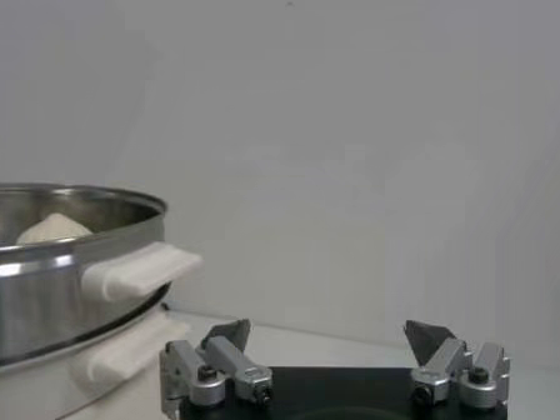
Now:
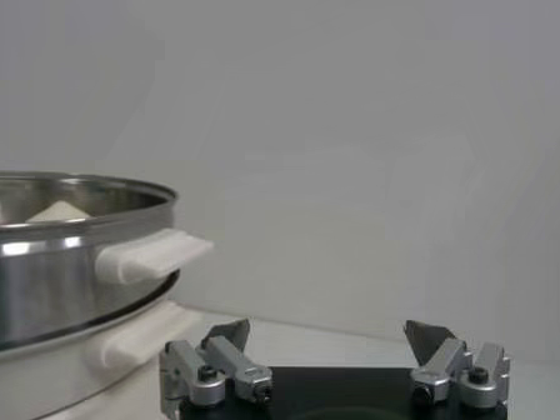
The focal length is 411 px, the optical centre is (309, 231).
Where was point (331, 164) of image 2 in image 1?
[324, 171]
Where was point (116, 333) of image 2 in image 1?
[104, 347]
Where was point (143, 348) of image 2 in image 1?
[131, 361]
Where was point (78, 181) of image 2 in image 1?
[71, 192]
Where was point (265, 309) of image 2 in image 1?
[260, 313]
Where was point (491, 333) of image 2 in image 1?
[483, 338]
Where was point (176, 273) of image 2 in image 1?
[167, 285]
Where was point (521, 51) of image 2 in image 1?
[511, 60]
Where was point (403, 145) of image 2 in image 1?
[394, 153]
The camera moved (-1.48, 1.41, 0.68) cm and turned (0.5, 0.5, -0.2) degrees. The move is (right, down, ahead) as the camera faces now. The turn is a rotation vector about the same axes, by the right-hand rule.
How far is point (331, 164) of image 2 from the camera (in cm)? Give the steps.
In image 1: (324, 171)
Lens distortion: small
Without the rotation = (324, 171) rotated by (-0.5, -0.5, 0.2) degrees = (321, 175)
Parallax in y = 175 - 164 = 11 px
Pixels from centre = 175 - 231 = -56 px
Depth = (focal length × move down - pixels from centre × move ahead) / parallax = (411 × 1.41 - (-56) × 0.68) / 11 = (579.51 - (-38.08)) / 11 = 617.59 / 11 = 56.1 cm
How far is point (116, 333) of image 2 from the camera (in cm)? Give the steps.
In image 1: (104, 347)
Lens distortion: small
Without the rotation = (104, 347) rotated by (-0.5, -0.5, 0.2) degrees = (99, 351)
Parallax in y = 351 - 333 = 18 px
Pixels from centre = 351 - 231 = 120 px
Depth = (focal length × move down - pixels from centre × move ahead) / parallax = (411 × 1.41 - 120 × 0.68) / 18 = (579.51 - 81.6) / 18 = 497.91 / 18 = 27.7 cm
